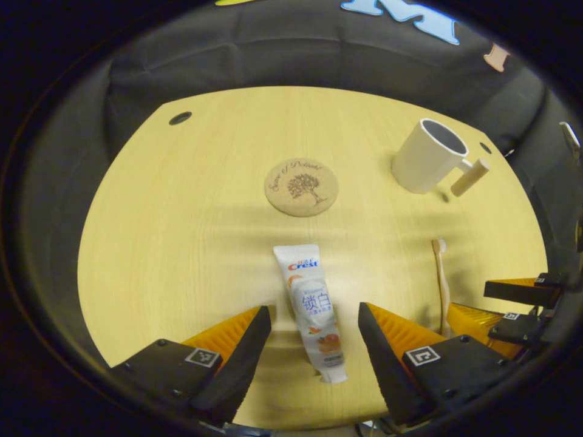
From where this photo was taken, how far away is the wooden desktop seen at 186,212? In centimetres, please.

23 cm.

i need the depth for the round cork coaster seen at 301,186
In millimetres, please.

243 mm.

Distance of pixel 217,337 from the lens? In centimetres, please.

9 cm.

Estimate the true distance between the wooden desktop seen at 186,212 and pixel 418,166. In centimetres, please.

31 cm.

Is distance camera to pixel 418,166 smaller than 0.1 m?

No.

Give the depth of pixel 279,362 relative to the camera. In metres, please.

0.15 m.

